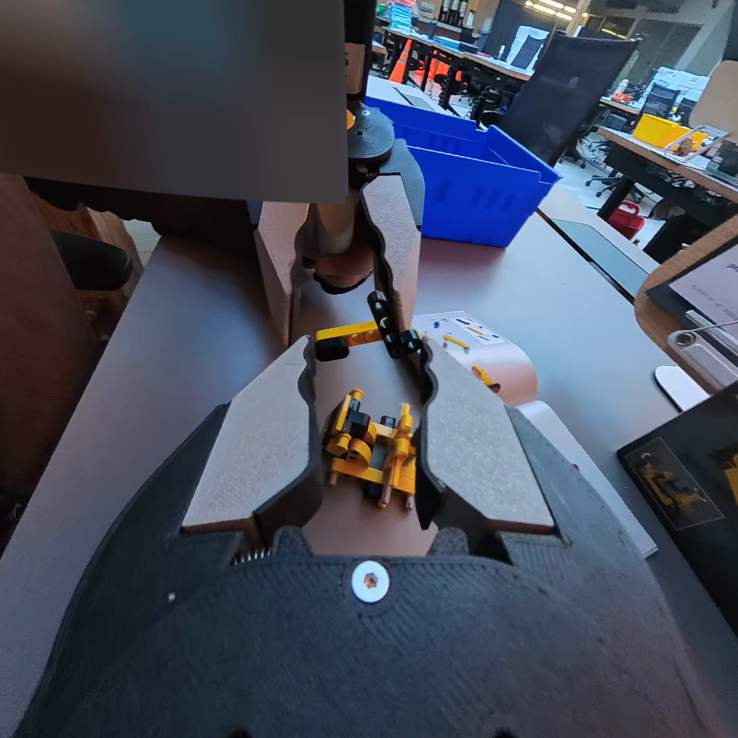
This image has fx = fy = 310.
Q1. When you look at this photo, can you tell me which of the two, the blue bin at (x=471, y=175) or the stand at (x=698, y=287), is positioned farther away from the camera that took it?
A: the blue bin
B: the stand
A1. A

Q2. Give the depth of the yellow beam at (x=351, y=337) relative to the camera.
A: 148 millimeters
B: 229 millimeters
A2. A

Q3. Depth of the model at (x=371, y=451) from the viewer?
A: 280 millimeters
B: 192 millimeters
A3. B

